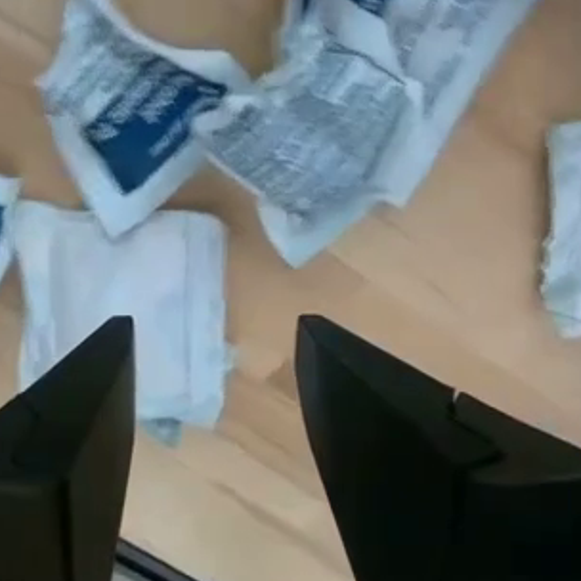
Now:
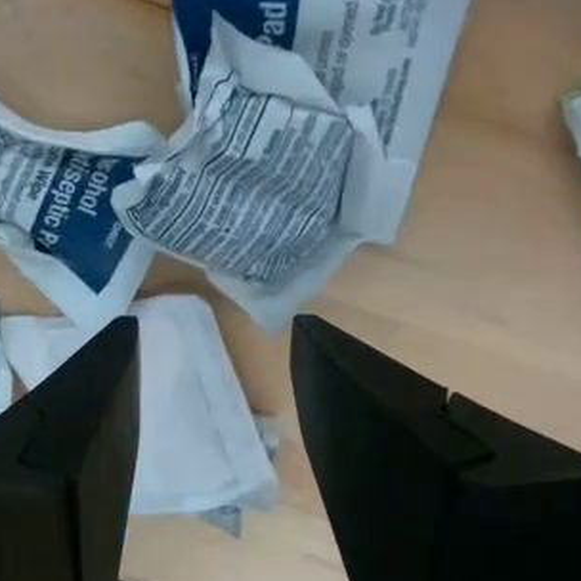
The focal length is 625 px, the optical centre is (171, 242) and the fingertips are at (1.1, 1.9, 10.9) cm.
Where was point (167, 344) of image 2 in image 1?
[171, 258]
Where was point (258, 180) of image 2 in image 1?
[330, 123]
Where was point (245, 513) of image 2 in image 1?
[185, 426]
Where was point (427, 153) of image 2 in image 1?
[451, 135]
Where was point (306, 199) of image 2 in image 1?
[358, 148]
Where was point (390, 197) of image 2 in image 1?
[415, 165]
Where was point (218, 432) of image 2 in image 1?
[188, 346]
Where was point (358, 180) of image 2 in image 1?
[398, 142]
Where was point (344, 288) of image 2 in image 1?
[344, 243]
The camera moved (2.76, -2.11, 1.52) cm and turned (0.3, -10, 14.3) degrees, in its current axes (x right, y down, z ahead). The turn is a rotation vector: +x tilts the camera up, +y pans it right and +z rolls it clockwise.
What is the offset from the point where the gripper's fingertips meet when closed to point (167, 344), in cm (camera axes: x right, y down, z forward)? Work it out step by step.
In image 1: (171, 258)
Lens distortion: small
Corrected for the turn = (171, 258) rotated by (-0.3, 10, -14.3) degrees = (285, 247)
Shift in x = 285 - 167 = 118 px
Pixels from centre = 285 - 171 = 114 px
Depth = (focal length · move right - pixels from centre · move ahead) / shift = (625 · 2.76 - 114 · 1.52) / 118 = (1725 - 173.28) / 118 = 1551.72 / 118 = 13.2 cm
Right of the camera = (x - centre x) · depth / focal length = (167 - 171) · 13.2 / 625 = -0.1 cm
Down from the camera = (y - centre y) · depth / focal length = (344 - 242) · 13.2 / 625 = 2.2 cm
Offset = (right, down, depth) - fingertips = (-0.1, 2.2, 13.2) - (1.1, 1.9, 10.9) = (-1.2, 0.3, 2.3) cm
Between the fingers? no
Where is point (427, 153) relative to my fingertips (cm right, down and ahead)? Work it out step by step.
In image 1: (451, 135)
Lens distortion: small
Corrected for the turn = (451, 135) rotated by (-0.3, 10, -14.3) degrees = (553, 42)
Shift in x = 553 - 427 = 126 px
Pixels from centre = 553 - 171 = 382 px
Depth = (focal length · move right - pixels from centre · move ahead) / shift = (625 · 2.76 - 382 · 1.52) / 126 = (1725 - 580.64) / 126 = 1144.36 / 126 = 9.1 cm
Right of the camera = (x - centre x) · depth / focal length = (427 - 171) · 9.1 / 625 = 3.7 cm
Down from the camera = (y - centre y) · depth / focal length = (153 - 242) · 9.1 / 625 = -1.3 cm
Offset = (right, down, depth) - fingertips = (3.7, -1.3, 9.1) - (1.1, 1.9, 10.9) = (2.6, -3.2, -1.8) cm
Between the fingers? no
